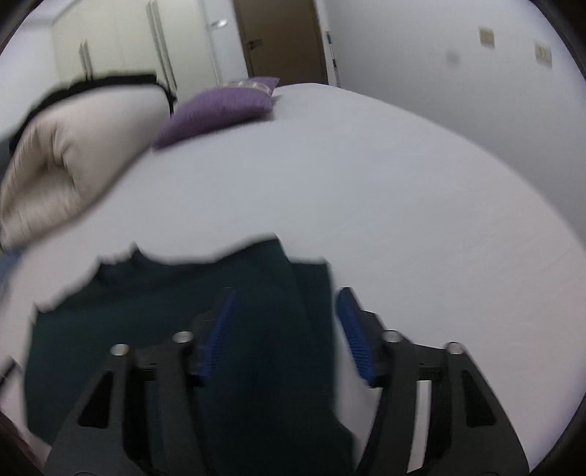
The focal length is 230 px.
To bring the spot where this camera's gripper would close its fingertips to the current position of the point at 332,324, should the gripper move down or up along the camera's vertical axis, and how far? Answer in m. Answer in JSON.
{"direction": "down", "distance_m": 0.033}

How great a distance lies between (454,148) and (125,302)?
23.94 inches

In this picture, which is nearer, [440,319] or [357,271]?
[440,319]

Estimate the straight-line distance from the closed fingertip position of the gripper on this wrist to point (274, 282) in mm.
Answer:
71

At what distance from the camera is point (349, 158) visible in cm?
35.8

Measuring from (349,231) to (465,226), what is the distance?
0.486 feet

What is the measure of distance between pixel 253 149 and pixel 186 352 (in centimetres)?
43.8

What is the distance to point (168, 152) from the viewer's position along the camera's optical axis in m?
0.571

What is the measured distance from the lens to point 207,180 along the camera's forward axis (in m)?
0.388

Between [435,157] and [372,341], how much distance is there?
38.8 cm

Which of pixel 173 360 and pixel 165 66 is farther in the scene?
pixel 165 66

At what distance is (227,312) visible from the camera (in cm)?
10.0

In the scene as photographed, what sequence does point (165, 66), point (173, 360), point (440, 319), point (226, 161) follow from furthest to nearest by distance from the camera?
point (165, 66)
point (226, 161)
point (440, 319)
point (173, 360)

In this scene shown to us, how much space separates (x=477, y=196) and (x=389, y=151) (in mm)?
175

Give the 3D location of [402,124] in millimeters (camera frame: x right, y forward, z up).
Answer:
(269, 454, 270)

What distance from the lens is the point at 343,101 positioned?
2.075ft

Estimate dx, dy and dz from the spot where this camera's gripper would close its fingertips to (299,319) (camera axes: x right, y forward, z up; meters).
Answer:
(0.006, 0.040, -0.028)

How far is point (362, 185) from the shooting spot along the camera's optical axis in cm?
29.8

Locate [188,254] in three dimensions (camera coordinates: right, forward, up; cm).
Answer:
(-12.5, 26.2, -2.2)

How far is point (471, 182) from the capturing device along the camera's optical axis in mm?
270

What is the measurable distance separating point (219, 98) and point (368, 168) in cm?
51.0

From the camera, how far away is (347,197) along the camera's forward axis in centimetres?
28.5

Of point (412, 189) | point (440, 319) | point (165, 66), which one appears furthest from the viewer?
point (165, 66)

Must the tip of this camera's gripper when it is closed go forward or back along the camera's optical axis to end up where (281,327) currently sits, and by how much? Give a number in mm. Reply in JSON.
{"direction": "forward", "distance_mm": 38}

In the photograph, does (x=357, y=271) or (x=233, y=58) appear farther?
(x=233, y=58)

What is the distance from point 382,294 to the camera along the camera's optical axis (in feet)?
0.608

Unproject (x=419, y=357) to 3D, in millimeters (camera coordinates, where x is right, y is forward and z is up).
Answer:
(49, 68, -46)
